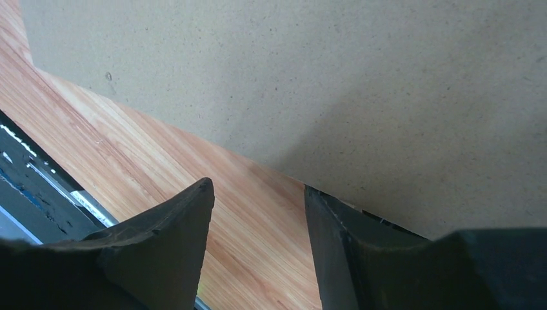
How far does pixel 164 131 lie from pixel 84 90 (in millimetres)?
70

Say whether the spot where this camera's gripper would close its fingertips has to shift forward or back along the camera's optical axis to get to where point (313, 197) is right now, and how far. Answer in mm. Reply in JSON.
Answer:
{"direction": "back", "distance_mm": 21}

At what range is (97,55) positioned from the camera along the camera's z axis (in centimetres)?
16.8

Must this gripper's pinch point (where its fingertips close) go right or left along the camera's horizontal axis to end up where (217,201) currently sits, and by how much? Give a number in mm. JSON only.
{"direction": "left", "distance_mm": 32}

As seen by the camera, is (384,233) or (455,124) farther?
(455,124)

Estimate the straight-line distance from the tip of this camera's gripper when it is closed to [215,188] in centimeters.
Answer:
5.1

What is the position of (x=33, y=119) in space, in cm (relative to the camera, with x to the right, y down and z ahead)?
(-19.9, -2.9, 22.9)

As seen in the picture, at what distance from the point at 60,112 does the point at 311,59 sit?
0.671 feet

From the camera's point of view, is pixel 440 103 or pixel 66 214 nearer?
pixel 440 103

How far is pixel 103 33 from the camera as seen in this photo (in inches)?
6.22

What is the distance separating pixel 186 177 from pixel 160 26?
9.8cm

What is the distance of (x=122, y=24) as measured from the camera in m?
0.15

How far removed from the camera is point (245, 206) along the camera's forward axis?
18.7 centimetres

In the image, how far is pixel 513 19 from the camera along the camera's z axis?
3.68 inches

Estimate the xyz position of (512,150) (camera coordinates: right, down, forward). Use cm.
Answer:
(9.3, -0.1, 10.5)

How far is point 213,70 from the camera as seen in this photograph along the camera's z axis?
0.464 ft

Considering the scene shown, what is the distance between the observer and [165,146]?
0.19 meters

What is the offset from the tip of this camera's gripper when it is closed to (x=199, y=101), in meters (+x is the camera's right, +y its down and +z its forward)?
(-0.033, -0.047, 0.004)

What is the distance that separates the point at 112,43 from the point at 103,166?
4.23 inches

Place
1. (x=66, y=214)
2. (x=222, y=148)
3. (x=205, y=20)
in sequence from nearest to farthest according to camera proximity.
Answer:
(x=205, y=20)
(x=222, y=148)
(x=66, y=214)

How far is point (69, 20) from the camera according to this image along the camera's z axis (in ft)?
0.54

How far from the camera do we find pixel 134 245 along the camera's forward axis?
0.06 metres

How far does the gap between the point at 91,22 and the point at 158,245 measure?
149 mm

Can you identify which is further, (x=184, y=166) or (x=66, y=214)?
(x=66, y=214)

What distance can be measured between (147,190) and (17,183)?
17.3 centimetres

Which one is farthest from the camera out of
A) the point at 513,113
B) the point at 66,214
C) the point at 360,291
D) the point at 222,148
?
the point at 66,214

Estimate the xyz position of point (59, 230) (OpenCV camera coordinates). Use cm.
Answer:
(-21.9, 7.9, 28.4)
